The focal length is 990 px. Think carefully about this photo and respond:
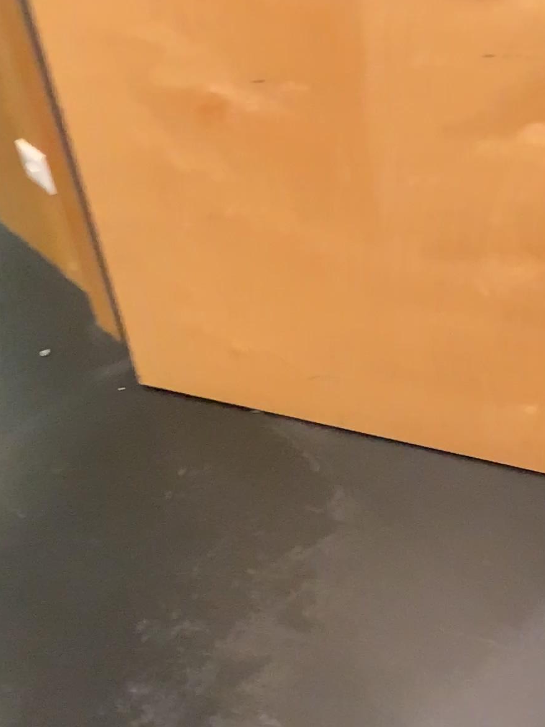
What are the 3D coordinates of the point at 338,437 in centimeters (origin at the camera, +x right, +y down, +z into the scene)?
(12, 13, 173)

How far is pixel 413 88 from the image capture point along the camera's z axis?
47.8 inches

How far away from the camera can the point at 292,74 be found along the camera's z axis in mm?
1263

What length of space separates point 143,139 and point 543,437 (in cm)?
77

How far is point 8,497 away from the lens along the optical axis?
171cm

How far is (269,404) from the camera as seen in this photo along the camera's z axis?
1759 mm

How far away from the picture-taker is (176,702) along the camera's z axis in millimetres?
1410

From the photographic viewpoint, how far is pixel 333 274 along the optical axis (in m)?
1.48

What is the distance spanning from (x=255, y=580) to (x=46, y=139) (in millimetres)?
843

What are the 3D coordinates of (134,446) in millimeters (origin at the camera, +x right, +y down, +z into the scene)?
(-248, 149, 1761)

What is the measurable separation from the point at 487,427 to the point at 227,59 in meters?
0.72

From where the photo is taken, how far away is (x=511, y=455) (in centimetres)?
163

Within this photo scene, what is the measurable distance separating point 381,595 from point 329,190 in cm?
61

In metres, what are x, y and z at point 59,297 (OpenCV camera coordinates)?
(-0.45, -0.14, 2.07)

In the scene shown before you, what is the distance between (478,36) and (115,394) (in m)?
1.00

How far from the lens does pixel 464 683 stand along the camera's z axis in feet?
4.56

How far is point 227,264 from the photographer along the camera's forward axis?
155cm
